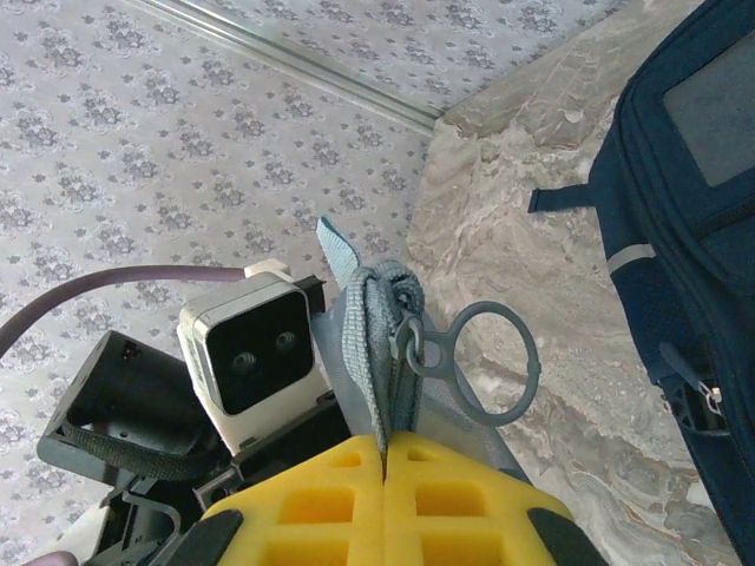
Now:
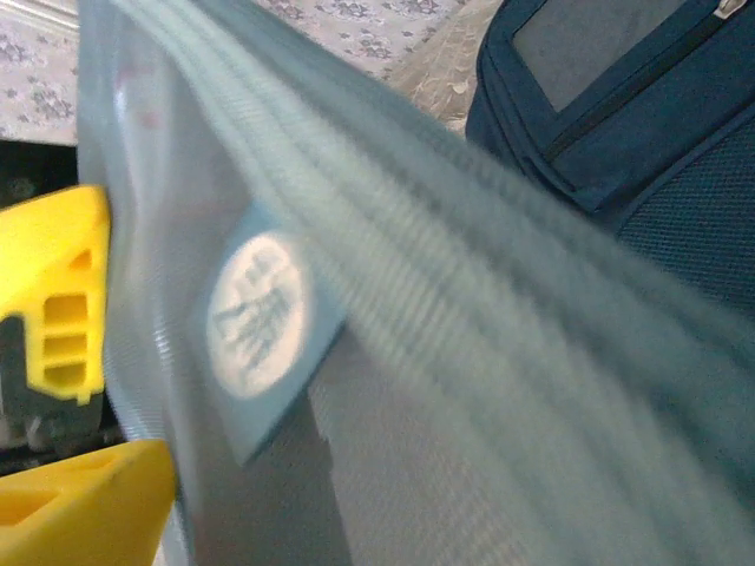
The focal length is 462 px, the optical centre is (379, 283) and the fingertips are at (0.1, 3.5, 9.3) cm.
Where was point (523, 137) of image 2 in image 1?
[668, 205]
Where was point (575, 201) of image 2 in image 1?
[726, 287]
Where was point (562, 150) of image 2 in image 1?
[715, 230]
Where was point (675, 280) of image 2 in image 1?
out of view
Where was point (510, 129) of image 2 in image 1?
[651, 192]
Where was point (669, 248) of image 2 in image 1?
out of view
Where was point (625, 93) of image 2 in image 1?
out of view
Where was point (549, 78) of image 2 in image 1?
[704, 148]
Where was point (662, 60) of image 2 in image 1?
out of view
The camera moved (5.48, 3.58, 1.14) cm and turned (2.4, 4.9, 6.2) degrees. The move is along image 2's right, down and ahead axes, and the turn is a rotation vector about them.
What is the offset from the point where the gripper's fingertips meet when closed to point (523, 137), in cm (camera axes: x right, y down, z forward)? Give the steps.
Same point in image 1: (668, 205)
Lens distortion: small
Corrected for the turn = (668, 205) rotated by (-2.4, -4.9, -6.2) degrees = (606, 201)
Parallax in x = 606 - 523 = 83 px
Pixels from centre = 606 - 379 = 227 px
Depth = (focal length * move right - pixels from centre * move ahead) / parallax = (462 * 5.48 - 227 * 1.14) / 83 = (2531.76 - 258.78) / 83 = 2272.98 / 83 = 27.4 cm
Right of the camera = (x - centre x) * depth / focal length = (523 - 379) * 27.4 / 462 = 8.5 cm
Down from the camera = (y - centre y) * depth / focal length = (137 - 283) * 27.4 / 462 = -8.7 cm
Offset = (right, down, depth) - fingertips = (8.5, -8.7, 27.4) - (0.1, 3.5, 9.3) = (8.4, -12.2, 18.1) cm
Between the fingers? no
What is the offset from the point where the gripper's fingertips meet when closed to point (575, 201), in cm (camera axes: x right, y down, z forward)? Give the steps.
Same point in image 1: (726, 287)
Lens distortion: small
Corrected for the turn = (726, 287) rotated by (-2.4, -4.9, -6.2) degrees = (667, 272)
Parallax in x = 667 - 575 = 92 px
Pixels from centre = 667 - 379 = 288 px
Depth = (focal length * move right - pixels from centre * move ahead) / parallax = (462 * 5.48 - 288 * 1.14) / 92 = (2531.76 - 328.32) / 92 = 2203.44 / 92 = 24.0 cm
Right of the camera = (x - centre x) * depth / focal length = (575 - 379) * 24.0 / 462 = 10.2 cm
Down from the camera = (y - centre y) * depth / focal length = (201 - 283) * 24.0 / 462 = -4.3 cm
Offset = (right, down, depth) - fingertips = (10.2, -4.3, 24.0) - (0.1, 3.5, 9.3) = (10.1, -7.8, 14.7) cm
Between the fingers? no
